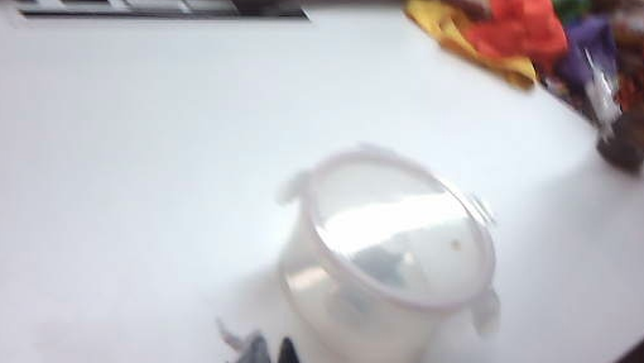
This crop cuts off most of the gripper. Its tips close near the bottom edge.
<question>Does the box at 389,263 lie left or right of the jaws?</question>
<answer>Right.</answer>
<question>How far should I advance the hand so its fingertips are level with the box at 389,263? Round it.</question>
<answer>26 cm.</answer>
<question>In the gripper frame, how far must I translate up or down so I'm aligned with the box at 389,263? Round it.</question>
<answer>Down by 21 cm.</answer>
